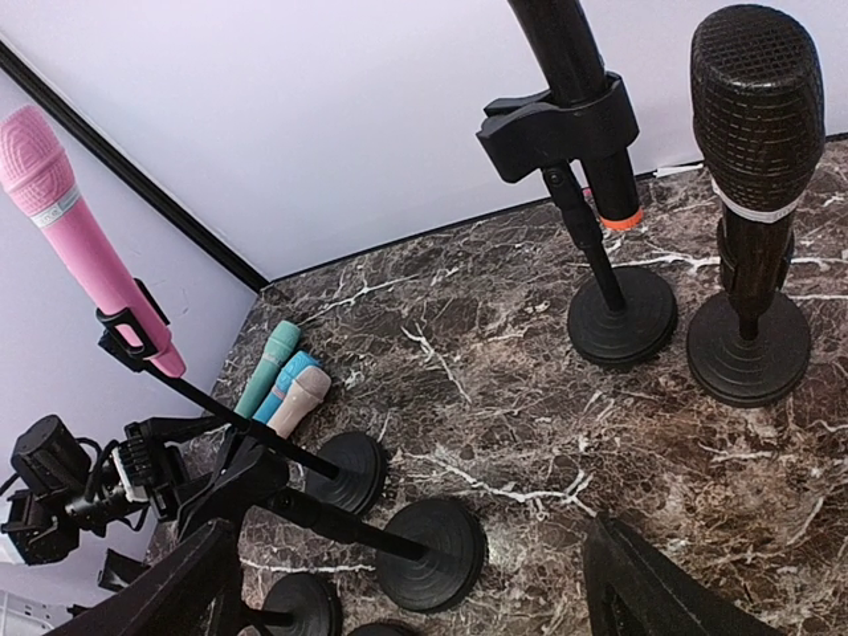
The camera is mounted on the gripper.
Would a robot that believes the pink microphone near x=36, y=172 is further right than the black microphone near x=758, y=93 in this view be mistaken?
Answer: yes
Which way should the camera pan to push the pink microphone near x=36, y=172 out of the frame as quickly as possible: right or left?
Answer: right
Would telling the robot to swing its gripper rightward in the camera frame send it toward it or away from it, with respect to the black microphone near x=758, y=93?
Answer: toward it
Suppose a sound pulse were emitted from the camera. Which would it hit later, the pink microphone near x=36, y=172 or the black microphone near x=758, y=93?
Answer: the pink microphone
